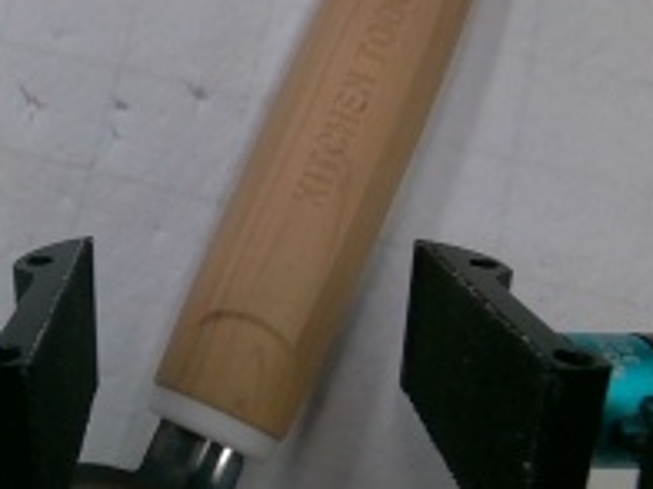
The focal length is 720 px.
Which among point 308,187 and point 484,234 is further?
point 484,234

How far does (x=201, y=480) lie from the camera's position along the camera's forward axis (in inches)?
3.96

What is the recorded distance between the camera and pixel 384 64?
0.379 ft

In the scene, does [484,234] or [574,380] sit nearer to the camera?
[574,380]

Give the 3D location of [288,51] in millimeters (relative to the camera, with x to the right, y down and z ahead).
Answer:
(-7, -35, 132)

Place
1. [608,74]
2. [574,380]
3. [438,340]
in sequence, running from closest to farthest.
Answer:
[574,380] → [438,340] → [608,74]

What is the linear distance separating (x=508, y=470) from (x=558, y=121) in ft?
0.25

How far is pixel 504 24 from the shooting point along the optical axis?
0.14m

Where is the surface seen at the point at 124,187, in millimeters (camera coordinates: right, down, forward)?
(-35, -10, 122)

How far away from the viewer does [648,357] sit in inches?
3.26

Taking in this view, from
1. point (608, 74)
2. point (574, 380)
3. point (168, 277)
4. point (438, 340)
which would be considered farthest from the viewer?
point (608, 74)

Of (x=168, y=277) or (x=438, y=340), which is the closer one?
(x=438, y=340)

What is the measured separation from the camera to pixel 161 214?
12.2cm

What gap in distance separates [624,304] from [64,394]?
0.311ft

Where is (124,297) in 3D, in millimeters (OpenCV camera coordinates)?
(-34, 9, 118)

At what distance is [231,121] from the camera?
128 millimetres

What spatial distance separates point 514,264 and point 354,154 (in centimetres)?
3.7

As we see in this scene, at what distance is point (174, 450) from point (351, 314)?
3.9 centimetres

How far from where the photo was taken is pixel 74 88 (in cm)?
12.5

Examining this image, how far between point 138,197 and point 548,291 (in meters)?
0.07

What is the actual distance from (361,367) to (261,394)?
0.03 meters

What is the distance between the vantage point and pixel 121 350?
11.6 centimetres

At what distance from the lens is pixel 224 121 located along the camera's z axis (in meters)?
0.13
